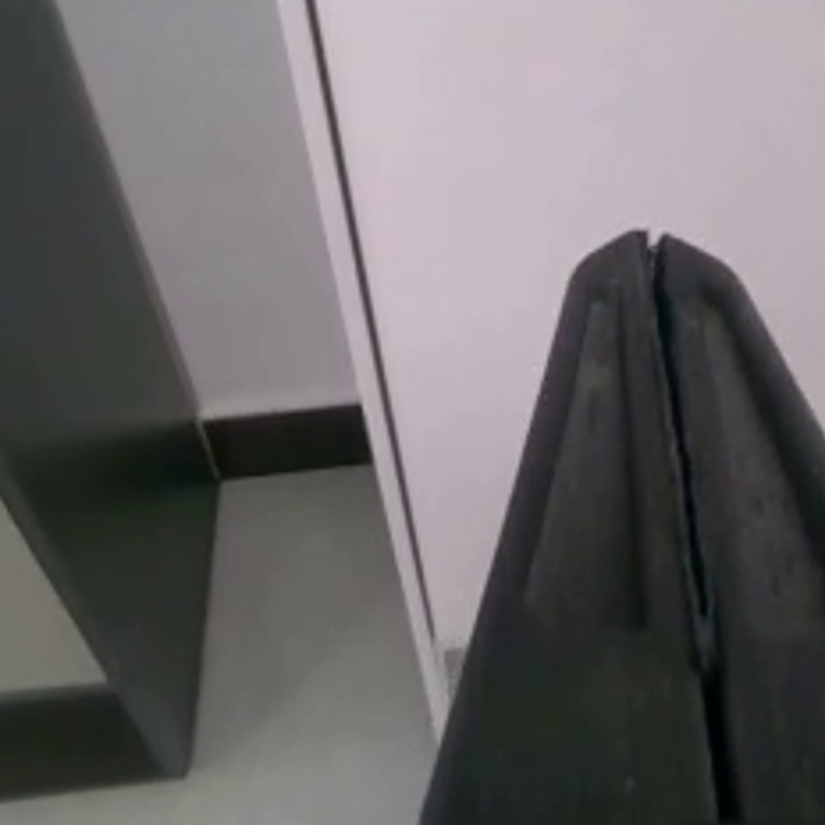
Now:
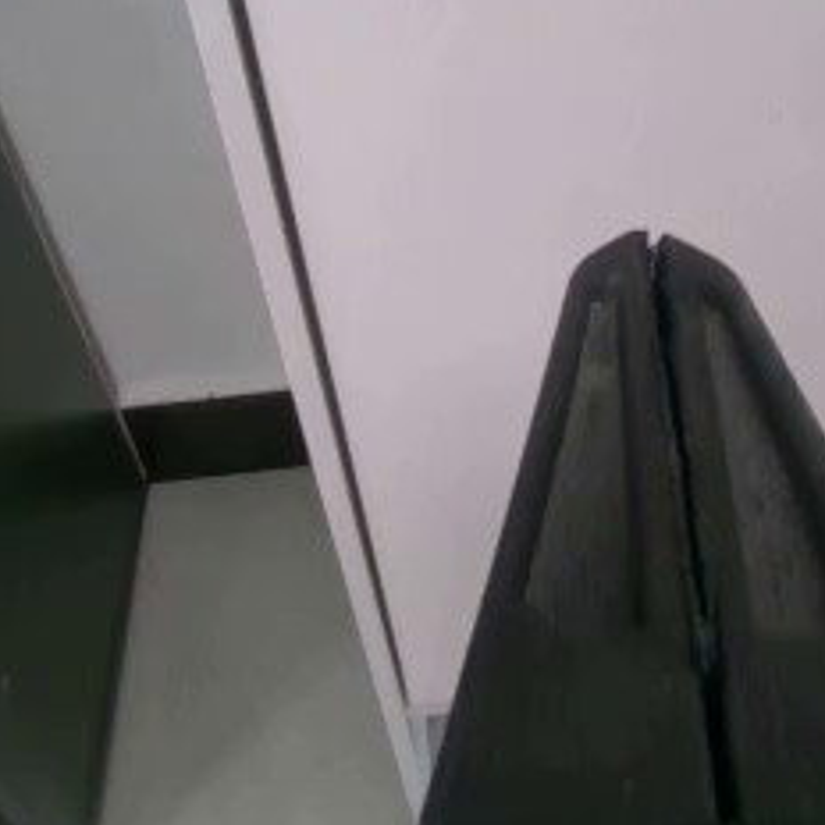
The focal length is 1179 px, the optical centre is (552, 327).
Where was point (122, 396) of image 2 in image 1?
[203, 410]
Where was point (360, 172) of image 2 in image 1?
[421, 288]
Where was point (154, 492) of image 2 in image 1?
[224, 487]
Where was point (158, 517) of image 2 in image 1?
[228, 507]
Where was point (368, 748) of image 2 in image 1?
[401, 686]
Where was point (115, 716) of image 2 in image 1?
[201, 662]
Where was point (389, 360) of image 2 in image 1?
[434, 399]
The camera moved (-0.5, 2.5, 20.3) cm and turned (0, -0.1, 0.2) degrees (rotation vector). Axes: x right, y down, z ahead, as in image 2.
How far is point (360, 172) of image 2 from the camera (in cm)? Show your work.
Match in image 1: (421, 288)
Lens distortion: small
With the camera's turn undone = (421, 288) rotated by (0, 0.1, -0.2) degrees = (423, 288)
Shift in y = 288 - 172 = 116 px
Pixels from centre = 288 - 327 = -39 px
Depth = (focal length * move down - pixels from centre * move ahead) / shift = (1179 * 2.5 - (-39) * 20.3) / 116 = (2947.5 - (-791.7)) / 116 = 3739.2 / 116 = 32.2 cm
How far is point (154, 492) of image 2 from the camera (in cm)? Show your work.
Match in image 1: (224, 487)
Lens distortion: small
With the camera's turn undone = (224, 487) rotated by (0, 0.1, -0.2) degrees = (227, 488)
Shift in x = 227 - 154 = 73 px
Pixels from centre = 227 - 552 = -325 px
Depth = (focal length * move right - pixels from centre * move ahead) / shift = (1179 * (-0.5) - (-325) * 20.3) / 73 = (-589.5 - (-6597.5)) / 73 = 6008 / 73 = 82.3 cm
